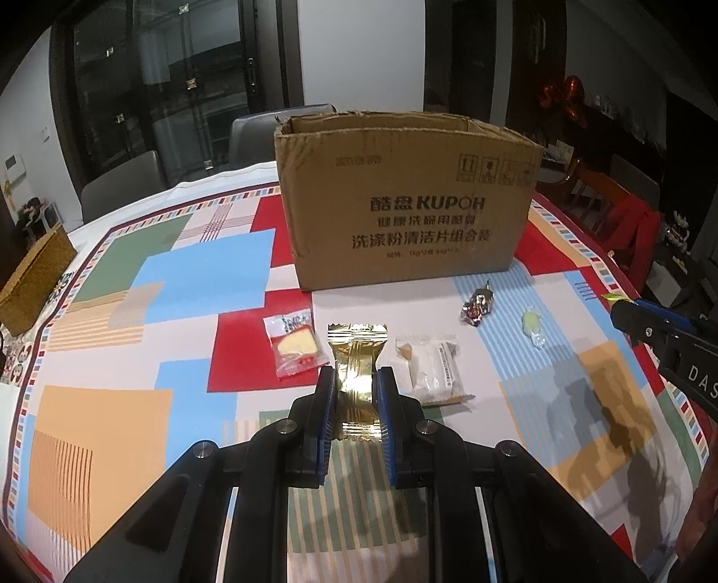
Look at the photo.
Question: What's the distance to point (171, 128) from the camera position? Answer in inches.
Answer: 40.8 inches.

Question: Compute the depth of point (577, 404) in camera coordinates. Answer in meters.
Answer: 0.172 meters.

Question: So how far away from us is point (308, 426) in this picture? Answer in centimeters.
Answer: 7.5 centimeters.

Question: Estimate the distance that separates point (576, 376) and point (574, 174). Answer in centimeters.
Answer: 78.2 centimeters.

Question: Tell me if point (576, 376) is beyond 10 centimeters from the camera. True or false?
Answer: True.

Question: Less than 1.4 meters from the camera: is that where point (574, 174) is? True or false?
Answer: True.

